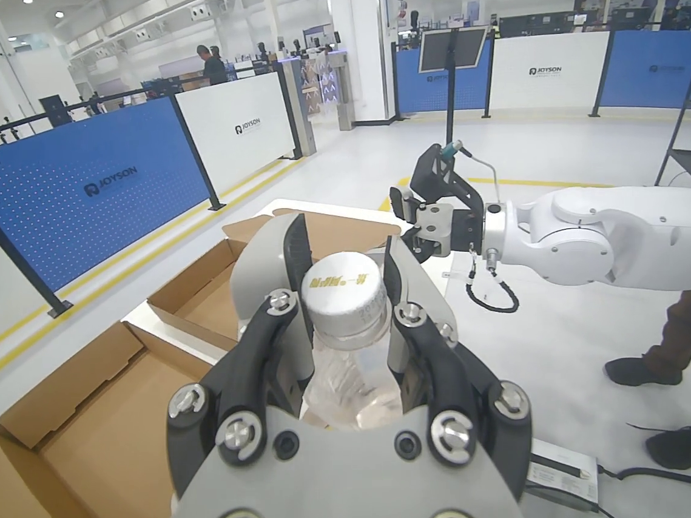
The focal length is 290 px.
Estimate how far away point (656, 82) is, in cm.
312.7
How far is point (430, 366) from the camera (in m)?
0.075
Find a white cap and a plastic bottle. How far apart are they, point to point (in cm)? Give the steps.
White cap: at (343, 290), depth ≈ 11.5 cm
Plastic bottle: at (350, 390), depth ≈ 41.4 cm
Difference in the image plane ≈ 19.6 cm
Depth difference = 41.4 - 11.5 = 29.9 cm
Distance = √(difference in the image plane² + depth difference²) = √(19.6² + 29.9²) = 35.8 cm
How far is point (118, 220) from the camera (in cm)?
214.1
